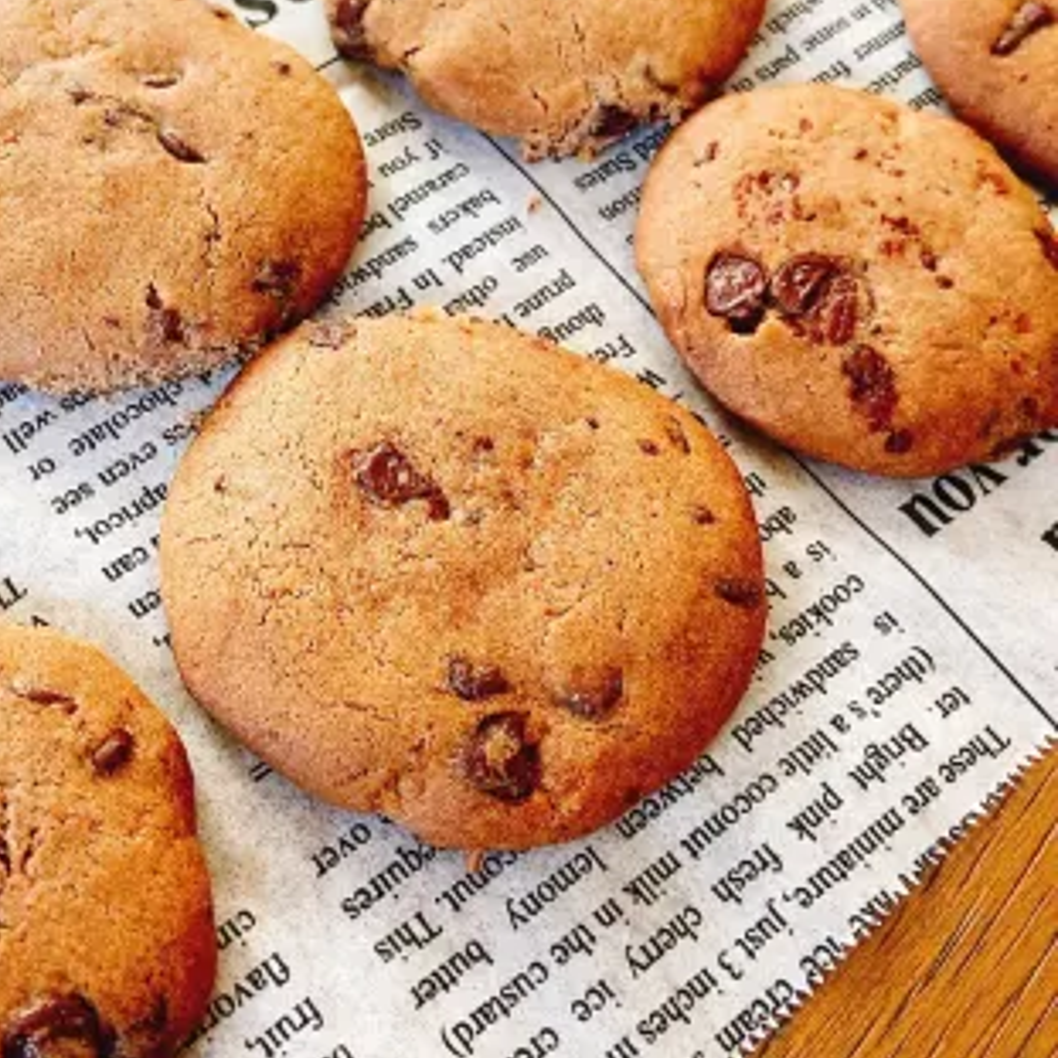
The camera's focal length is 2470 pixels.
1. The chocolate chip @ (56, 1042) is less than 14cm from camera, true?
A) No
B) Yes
A
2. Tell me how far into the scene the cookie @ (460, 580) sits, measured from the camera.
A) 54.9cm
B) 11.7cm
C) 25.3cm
C
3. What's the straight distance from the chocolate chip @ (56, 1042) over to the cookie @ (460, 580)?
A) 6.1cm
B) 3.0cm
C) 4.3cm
A
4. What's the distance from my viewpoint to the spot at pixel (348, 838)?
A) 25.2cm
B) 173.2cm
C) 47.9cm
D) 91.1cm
A
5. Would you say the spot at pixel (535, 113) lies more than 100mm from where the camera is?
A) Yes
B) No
A
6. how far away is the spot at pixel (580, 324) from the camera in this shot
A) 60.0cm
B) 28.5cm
B
